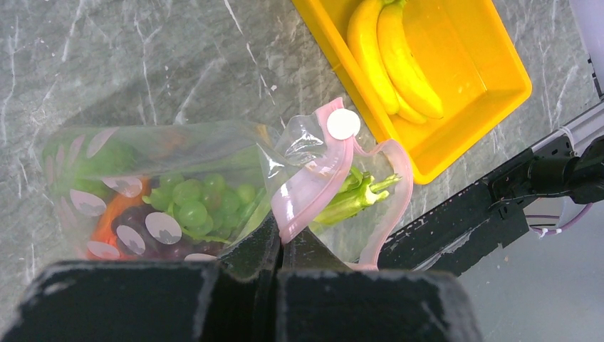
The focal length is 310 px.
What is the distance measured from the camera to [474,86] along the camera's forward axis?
0.488 m

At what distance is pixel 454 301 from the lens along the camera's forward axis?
32mm

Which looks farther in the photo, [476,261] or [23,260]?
[476,261]

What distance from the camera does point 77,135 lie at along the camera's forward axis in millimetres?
327

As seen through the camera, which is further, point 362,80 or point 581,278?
point 581,278

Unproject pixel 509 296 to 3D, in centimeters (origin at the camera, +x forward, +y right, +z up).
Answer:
(51.0, 35.0, -20.7)

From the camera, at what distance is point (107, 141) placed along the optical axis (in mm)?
333

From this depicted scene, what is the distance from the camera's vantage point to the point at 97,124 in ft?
1.097

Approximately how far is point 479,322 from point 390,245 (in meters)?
0.214

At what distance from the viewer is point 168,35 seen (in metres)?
0.357

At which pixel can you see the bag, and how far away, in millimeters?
(213,149), 369 millimeters

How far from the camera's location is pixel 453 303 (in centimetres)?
3.2

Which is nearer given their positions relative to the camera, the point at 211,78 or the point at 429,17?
the point at 211,78

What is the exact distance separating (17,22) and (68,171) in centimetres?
16.0

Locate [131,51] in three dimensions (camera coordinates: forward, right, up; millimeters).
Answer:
(345, -192, 137)

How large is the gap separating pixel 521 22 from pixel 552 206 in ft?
1.067

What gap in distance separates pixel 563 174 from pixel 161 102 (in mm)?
567

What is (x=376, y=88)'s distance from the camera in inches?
14.77
